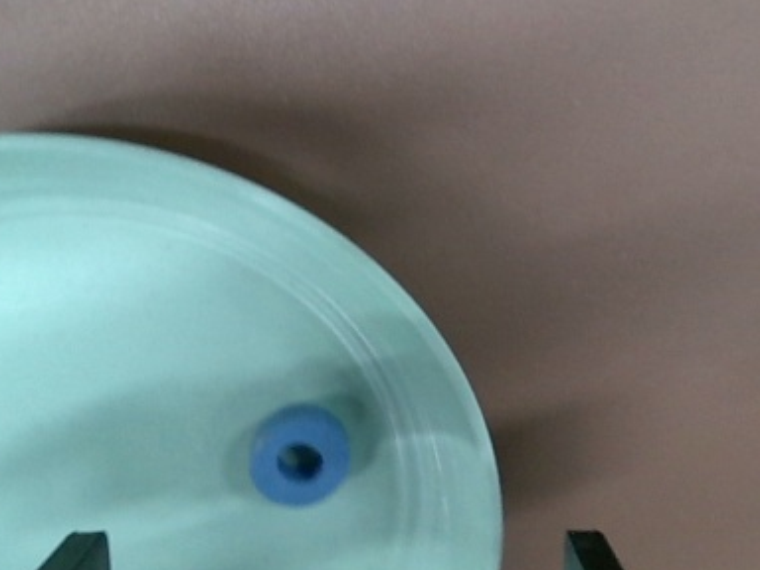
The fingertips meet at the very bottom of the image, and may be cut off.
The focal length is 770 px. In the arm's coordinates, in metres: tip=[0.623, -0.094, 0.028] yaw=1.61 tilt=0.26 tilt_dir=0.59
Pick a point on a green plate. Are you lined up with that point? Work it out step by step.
Green plate: pixel (22, 339)
Going straight down, the gripper lands at: (331, 481)
Offset right in the image ≈ -0.068 m
Offset up in the image ≈ 0.042 m
Image right, in the arm's axes = (cos(yaw), sin(yaw)) = (cos(1.61), sin(1.61)) = (-0.039, 0.999)
Image up, in the arm's axes = (-sin(yaw), cos(yaw)) = (-0.999, -0.039)
Move = offset right × image right + offset up × image up = -0.068 × (-0.039, 0.999) + 0.042 × (-0.999, -0.039) = (-0.039, -0.070) m
Target = tip + move = (0.623, -0.094) + (-0.039, -0.070) = (0.584, -0.164) m
Length of the move = √((-0.039)² + (-0.070)²) = 0.080 m
Lined up (within 0.02 m)? 0.080 ≥ 0.02, so no
